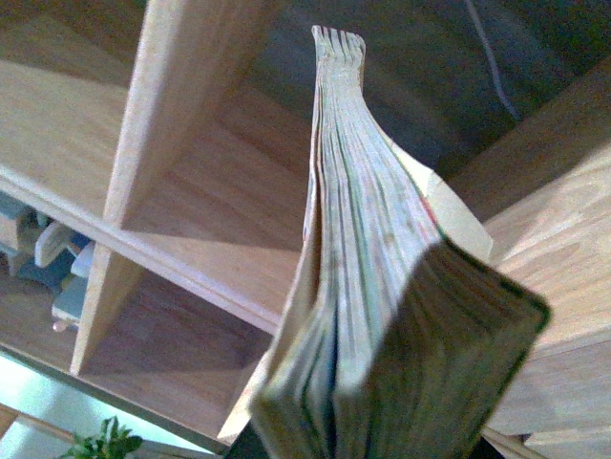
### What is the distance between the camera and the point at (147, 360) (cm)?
87.0

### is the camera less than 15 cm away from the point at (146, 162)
nope

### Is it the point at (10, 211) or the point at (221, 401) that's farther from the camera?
point at (221, 401)

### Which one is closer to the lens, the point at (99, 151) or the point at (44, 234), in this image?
point at (99, 151)

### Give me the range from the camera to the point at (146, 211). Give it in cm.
34.9

